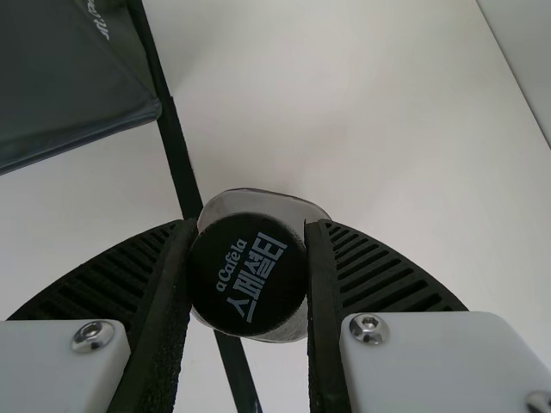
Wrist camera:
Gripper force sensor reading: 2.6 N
Prompt: I need to know which of the surface at (434, 269) and the surface at (108, 273) is farther from the camera. Tell me briefly.
Response: The surface at (434, 269) is the more distant one.

Prompt: So how far away from us is the cap at (248, 297) in this picture (millimetres)? Tell me briefly.
Response: 101 mm, roughly.

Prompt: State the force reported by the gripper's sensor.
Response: 2.6 N

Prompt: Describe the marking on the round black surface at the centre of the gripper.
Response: It has white printed lettering that reads "aCafela" along with larger Korean characters.

Prompt: I need the actual distance from the surface at (108, 273) to the cap at (248, 297), not the on-screen one. In millimetres, please. Tell me briefly.
Response: That's roughly 39 mm.

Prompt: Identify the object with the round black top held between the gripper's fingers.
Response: It is a capped coffee drink container, seen from above.

Prompt: How far away does the surface at (99, 28) sit from the point where this was shot (millimetres)? Tell me briefly.
Response: Approximately 197 mm.

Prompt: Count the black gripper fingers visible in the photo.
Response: There are two black gripper fingers.

